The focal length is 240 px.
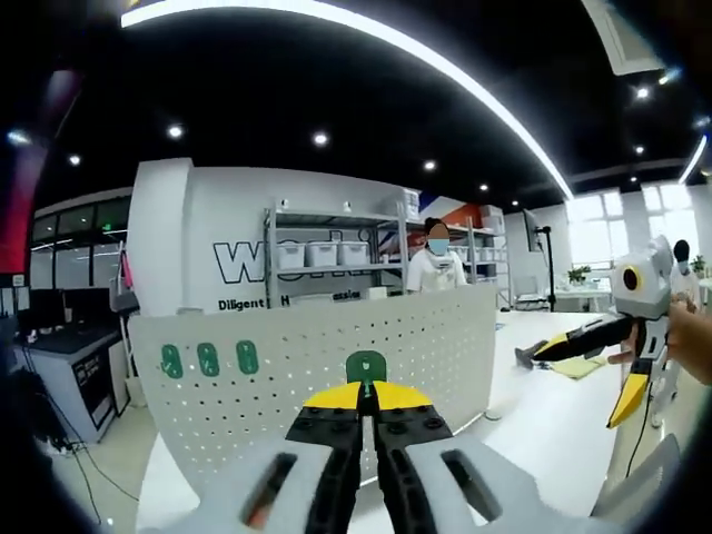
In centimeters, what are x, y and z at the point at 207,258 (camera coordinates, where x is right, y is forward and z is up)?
(-169.6, 217.3, 15.3)

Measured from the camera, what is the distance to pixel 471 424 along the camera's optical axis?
471mm

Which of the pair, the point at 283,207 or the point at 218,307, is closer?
the point at 283,207

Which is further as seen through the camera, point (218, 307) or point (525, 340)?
point (218, 307)

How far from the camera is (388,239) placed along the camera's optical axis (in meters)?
3.319

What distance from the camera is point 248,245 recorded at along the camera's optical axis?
2422 millimetres

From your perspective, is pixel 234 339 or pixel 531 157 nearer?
pixel 234 339

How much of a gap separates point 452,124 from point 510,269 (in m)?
3.209

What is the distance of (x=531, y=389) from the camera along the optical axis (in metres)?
0.544

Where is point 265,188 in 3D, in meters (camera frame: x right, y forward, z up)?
(-1.171, 2.544, 1.015)

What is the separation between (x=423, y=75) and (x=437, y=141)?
128.3 cm

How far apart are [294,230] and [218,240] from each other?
916 millimetres

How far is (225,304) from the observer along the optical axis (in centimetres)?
226.2

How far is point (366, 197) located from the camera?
327.2 cm

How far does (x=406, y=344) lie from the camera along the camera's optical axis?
371mm

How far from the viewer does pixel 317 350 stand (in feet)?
0.976

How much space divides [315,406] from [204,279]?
8.789 feet
